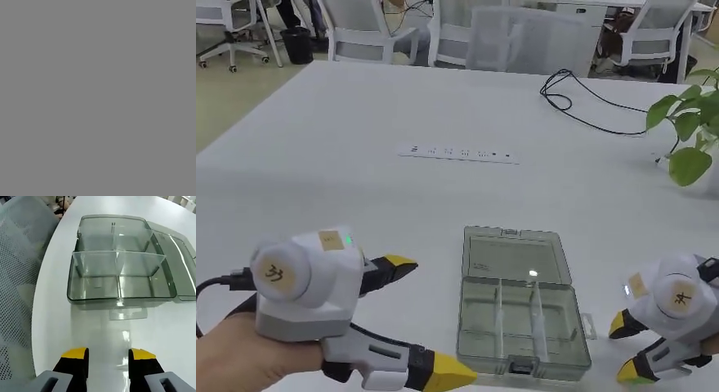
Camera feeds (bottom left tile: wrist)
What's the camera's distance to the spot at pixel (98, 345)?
11.8 cm.
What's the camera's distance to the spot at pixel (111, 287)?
14.4 cm.
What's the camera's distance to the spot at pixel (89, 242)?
18.0 cm.
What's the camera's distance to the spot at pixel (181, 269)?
12.7 cm.
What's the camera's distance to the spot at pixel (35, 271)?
17.5 cm.
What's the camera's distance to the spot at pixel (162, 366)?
10.0 cm.
